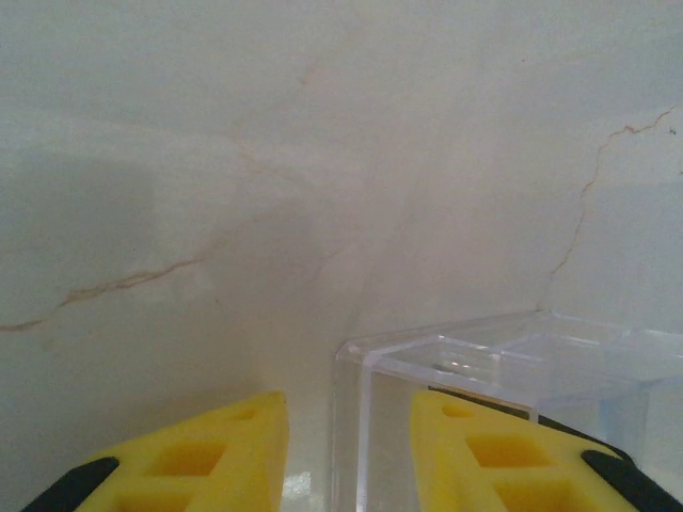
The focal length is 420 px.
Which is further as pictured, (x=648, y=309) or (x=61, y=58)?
(x=648, y=309)

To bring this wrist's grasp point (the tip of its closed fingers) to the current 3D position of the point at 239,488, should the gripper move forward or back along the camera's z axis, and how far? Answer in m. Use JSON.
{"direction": "back", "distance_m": 0.036}

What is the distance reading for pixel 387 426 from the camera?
4.46 inches

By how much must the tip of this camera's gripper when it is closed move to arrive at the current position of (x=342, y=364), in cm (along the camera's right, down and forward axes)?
(-0.2, -0.6, 1.8)

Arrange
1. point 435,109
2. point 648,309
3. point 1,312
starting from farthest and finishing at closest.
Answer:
1. point 648,309
2. point 435,109
3. point 1,312

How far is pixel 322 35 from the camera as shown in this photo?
0.100 meters

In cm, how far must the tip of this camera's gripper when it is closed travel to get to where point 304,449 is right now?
2.3

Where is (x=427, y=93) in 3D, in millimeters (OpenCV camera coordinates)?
(24, -46, 119)

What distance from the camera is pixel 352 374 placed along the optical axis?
4.46 inches

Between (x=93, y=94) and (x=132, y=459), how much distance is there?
0.209ft

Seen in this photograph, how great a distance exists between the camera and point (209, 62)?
0.087 m

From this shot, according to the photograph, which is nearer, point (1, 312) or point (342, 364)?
point (1, 312)

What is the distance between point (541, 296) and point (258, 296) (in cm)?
11.1

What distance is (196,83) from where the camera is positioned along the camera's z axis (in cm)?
8.6

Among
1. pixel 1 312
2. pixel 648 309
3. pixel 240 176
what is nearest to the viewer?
pixel 1 312

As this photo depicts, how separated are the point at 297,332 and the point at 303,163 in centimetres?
4.1

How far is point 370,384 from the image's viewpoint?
0.112m

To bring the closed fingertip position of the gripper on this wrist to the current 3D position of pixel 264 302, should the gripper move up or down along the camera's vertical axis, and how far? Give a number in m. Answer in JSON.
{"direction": "up", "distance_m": 0.024}

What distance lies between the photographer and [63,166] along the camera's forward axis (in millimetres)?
75

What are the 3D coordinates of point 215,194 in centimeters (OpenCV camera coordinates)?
(-2.7, -1.3, 9.0)

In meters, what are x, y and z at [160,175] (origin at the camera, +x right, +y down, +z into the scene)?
(-0.036, -0.016, 0.084)

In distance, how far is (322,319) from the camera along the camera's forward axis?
0.351 feet

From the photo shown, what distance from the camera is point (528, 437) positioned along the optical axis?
0.068m

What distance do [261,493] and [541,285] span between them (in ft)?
0.415

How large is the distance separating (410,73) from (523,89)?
0.050 meters

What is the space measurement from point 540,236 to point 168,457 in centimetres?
13.8

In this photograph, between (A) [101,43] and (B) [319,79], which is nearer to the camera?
(A) [101,43]
